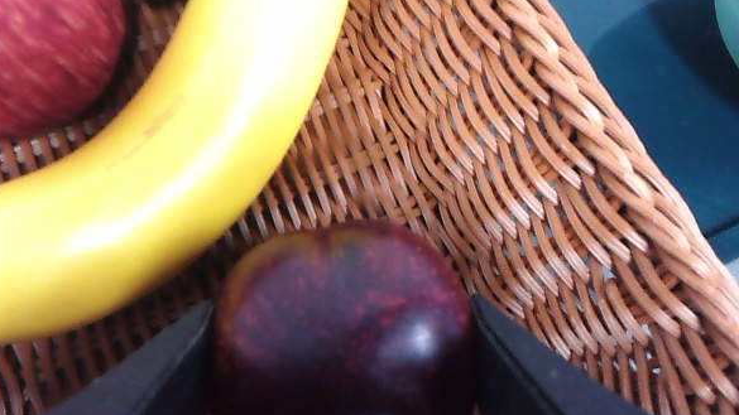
Prompt: In the camera image, is it false that the plum at pixel column 344, row 353 isn't on the banana at pixel column 159, row 139's right?
Response: yes

Prompt: If I crop the image to keep only what lies right of the gripper, will the banana at pixel column 159, row 139 still be in the crop?
Response: no

